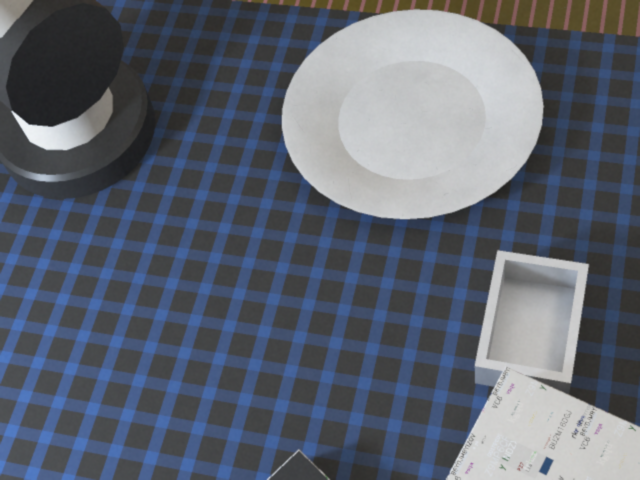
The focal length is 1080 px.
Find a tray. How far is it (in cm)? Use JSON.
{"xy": [532, 319], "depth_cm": 82.2}
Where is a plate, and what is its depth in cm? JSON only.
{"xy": [412, 114], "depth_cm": 93.4}
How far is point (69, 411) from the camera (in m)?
0.84
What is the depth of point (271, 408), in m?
0.82
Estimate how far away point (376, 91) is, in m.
0.95
